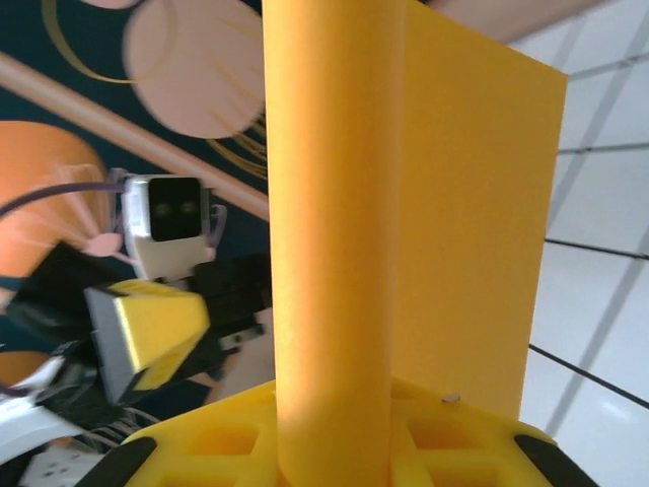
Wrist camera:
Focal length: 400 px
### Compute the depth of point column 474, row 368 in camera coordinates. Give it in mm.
Around 139 mm.

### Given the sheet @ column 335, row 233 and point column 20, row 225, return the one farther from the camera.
Point column 20, row 225.

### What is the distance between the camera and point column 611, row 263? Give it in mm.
The camera is 323 mm from point column 611, row 263.

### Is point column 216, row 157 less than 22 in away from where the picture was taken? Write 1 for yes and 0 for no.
0

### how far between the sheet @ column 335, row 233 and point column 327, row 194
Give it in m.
I get 0.005 m.

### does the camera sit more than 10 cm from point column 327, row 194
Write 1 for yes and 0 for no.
0

